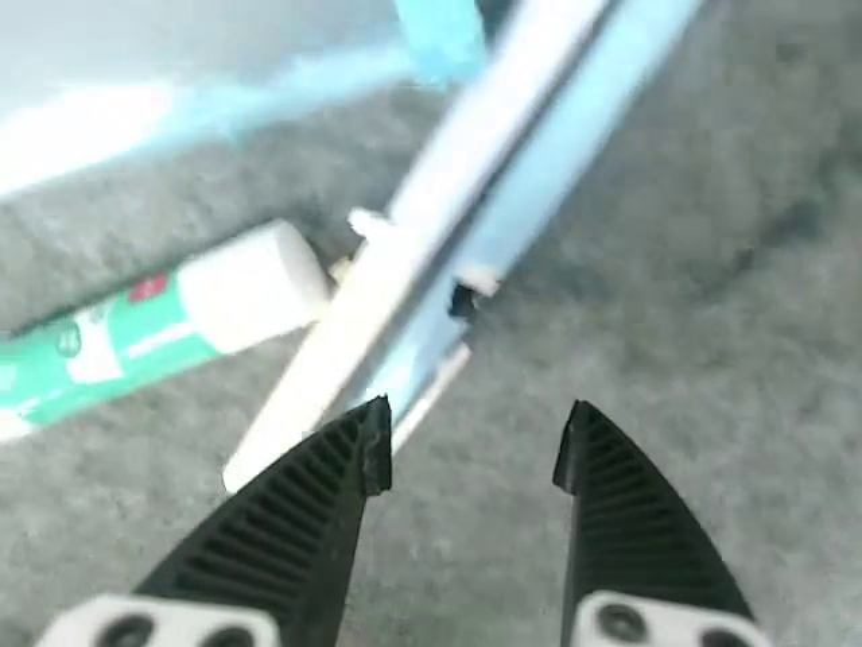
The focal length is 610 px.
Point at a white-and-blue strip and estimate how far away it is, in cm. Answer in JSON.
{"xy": [404, 268], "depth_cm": 11.9}
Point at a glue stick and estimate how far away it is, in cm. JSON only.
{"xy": [148, 332], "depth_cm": 12.1}
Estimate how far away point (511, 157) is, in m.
0.113
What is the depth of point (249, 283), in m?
0.116
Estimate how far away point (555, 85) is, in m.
0.109
